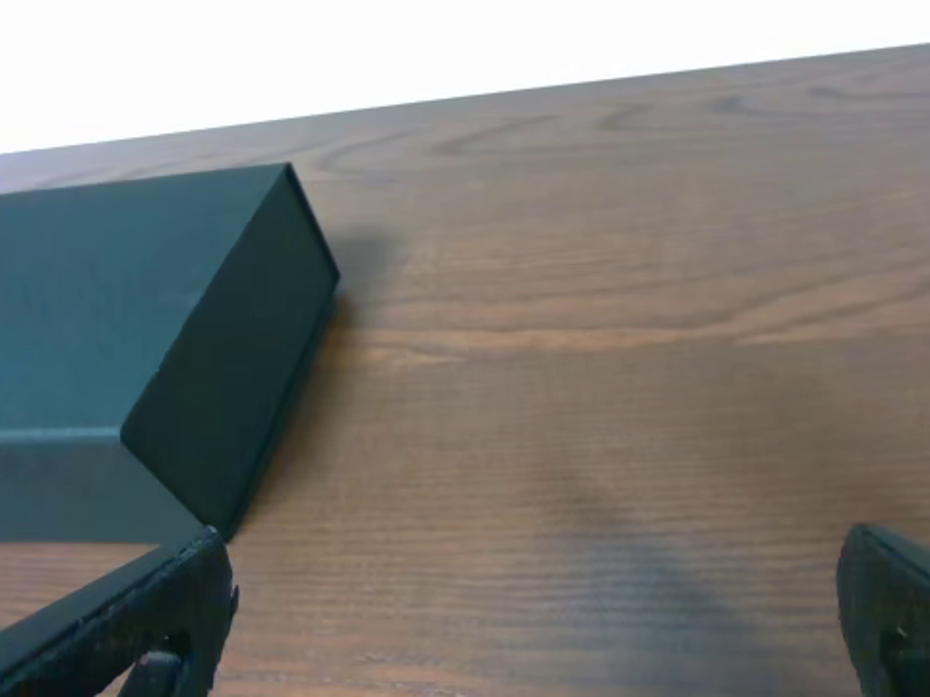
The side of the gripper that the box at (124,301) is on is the left.
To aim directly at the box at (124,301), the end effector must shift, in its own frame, down.
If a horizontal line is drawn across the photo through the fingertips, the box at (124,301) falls above it.
